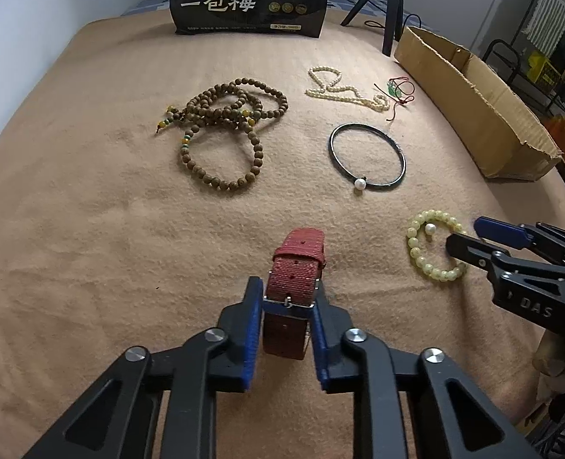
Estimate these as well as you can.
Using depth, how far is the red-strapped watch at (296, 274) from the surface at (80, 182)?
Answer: 18 cm
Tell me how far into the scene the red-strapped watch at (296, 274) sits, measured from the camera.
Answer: 10 cm
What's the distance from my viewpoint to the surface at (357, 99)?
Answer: 23 cm
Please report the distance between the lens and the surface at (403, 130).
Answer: 22 cm
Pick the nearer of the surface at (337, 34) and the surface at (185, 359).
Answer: the surface at (185, 359)
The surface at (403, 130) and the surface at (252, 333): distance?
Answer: 23 cm
